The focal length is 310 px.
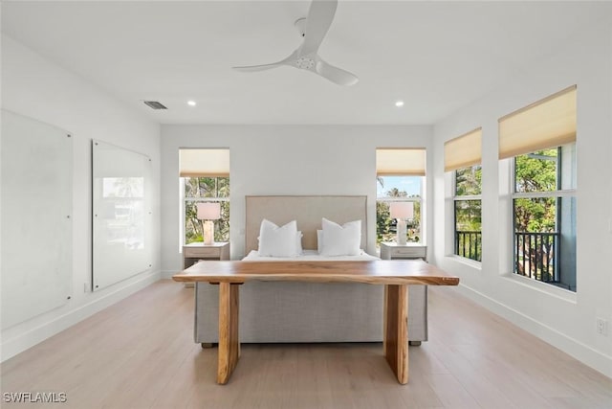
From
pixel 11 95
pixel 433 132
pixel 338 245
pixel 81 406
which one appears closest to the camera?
pixel 81 406

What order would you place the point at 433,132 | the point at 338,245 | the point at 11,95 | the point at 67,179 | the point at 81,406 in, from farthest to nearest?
the point at 433,132, the point at 338,245, the point at 67,179, the point at 11,95, the point at 81,406

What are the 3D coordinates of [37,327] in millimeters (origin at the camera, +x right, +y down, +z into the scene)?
(-2360, 1077, 2766)

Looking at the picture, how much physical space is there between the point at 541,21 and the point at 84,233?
179 inches

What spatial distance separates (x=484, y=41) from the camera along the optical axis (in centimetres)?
259

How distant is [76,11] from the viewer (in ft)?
7.27

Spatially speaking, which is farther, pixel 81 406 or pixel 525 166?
pixel 525 166

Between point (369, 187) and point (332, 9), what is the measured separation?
3645 millimetres

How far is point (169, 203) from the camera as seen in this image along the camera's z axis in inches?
204

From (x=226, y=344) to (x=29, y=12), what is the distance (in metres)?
2.72

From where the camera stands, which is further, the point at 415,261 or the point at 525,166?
the point at 525,166

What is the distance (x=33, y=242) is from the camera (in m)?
2.69

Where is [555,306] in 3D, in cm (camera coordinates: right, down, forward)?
(215, 88, 272)

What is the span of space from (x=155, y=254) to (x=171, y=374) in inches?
122

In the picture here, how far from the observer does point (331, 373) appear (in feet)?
7.43

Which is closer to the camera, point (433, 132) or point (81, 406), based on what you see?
point (81, 406)

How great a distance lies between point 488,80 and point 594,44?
104 centimetres

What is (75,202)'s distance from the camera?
3.23 metres

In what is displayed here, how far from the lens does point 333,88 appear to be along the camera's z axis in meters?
3.65

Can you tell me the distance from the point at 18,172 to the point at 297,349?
2703 millimetres

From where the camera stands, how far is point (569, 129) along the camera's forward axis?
264 cm

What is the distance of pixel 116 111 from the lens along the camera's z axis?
3.96m

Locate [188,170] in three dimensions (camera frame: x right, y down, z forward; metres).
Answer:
(-1.97, -0.58, 5.28)
